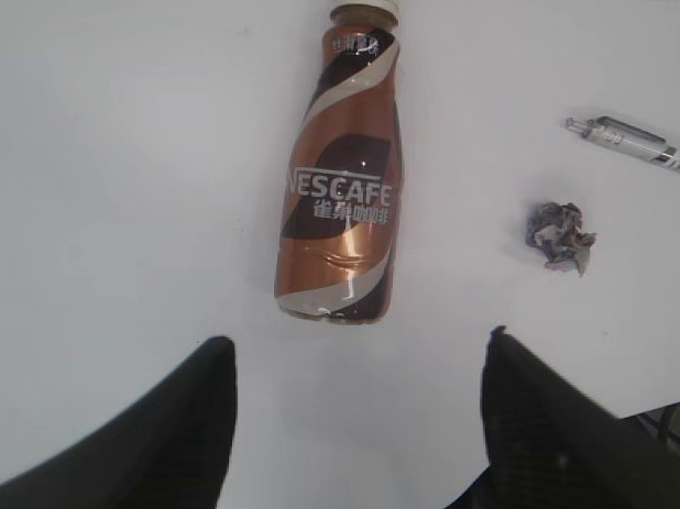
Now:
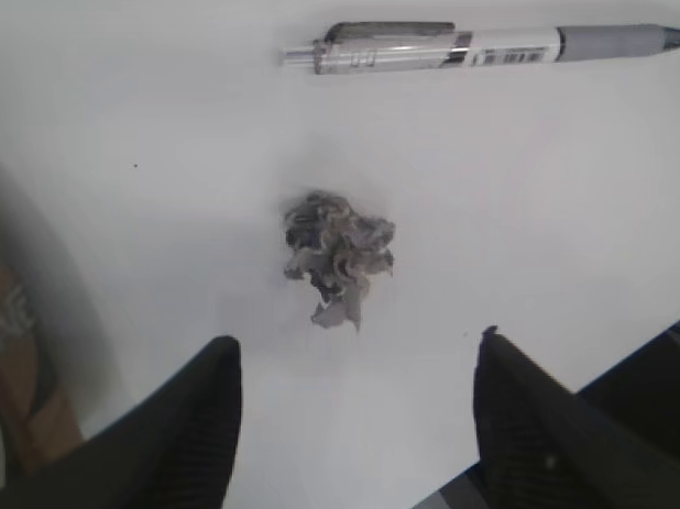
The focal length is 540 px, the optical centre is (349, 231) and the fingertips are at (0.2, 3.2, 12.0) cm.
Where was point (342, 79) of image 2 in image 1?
[594, 147]
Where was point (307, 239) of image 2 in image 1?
[554, 222]
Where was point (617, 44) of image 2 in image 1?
out of view
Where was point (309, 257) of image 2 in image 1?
[552, 232]
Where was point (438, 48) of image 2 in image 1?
[654, 150]
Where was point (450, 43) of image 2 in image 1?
[662, 149]
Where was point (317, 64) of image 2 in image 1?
[587, 133]
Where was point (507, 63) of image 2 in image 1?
out of view
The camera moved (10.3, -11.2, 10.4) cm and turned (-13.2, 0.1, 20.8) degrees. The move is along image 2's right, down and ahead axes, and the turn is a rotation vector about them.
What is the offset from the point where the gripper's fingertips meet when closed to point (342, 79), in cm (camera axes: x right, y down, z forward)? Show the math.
Match in image 1: (594, 147)
Lens distortion: small
Without the rotation = (594, 147) rotated by (13.2, -0.1, -20.8) degrees = (541, -76)
Disparity in x = 541 - 342 = 199 px
Pixels from centre = 541 - 349 = 192 px
Depth = (focal length * move right - pixels from centre * move ahead) / disparity = (540 * 10.3 - 192 * 10.4) / 199 = (5562 - 1996.8) / 199 = 3565.2 / 199 = 17.9 cm
Right of the camera = (x - centre x) * depth / focal length = (342 - 349) * 17.9 / 540 = -0.2 cm
Down from the camera = (y - centre y) * depth / focal length = (79 - 231) * 17.9 / 540 = -5.0 cm
From the fingertips = (right, down, depth) - fingertips = (-0.2, -5.0, 17.9) - (0.2, 3.2, 12.0) = (-0.4, -8.2, 5.9) cm
If I closed now, would that point be between the fingertips? no
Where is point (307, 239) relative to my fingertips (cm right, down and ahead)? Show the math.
Match in image 1: (554, 222)
Lens distortion: small
Without the rotation = (554, 222) rotated by (13.2, -0.1, -20.8) degrees = (522, 21)
Disparity in y = 21 - 239 = -218 px
Pixels from centre = 21 - 231 = -210 px
Depth = (focal length * move down - pixels from centre * move ahead) / disparity = (540 * (-11.2) - (-210) * 10.4) / (-218) = (-6048 - (-2184)) / (-218) = -3864 / (-218) = 17.7 cm
Right of the camera = (x - centre x) * depth / focal length = (307 - 349) * 17.7 / 540 = -1.4 cm
Down from the camera = (y - centre y) * depth / focal length = (239 - 231) * 17.7 / 540 = 0.3 cm
From the fingertips = (right, down, depth) - fingertips = (-1.4, 0.3, 17.7) - (0.2, 3.2, 12.0) = (-1.6, -2.9, 5.7) cm
If I closed now, would that point be between the fingertips? no
